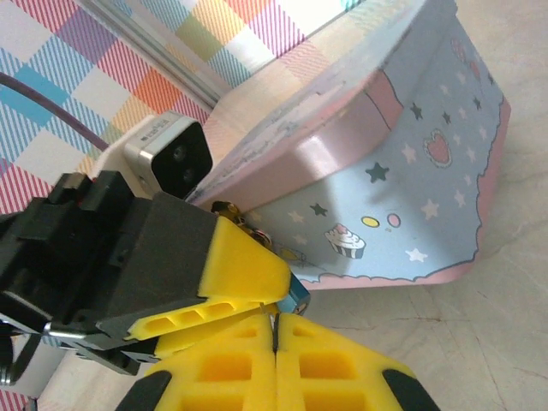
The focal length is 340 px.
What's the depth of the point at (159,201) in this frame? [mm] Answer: 143 mm
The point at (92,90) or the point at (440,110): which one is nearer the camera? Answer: the point at (440,110)
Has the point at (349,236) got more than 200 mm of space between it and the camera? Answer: no
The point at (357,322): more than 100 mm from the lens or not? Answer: yes
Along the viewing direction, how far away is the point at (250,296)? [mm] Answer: 127 mm
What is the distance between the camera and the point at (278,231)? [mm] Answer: 139 mm
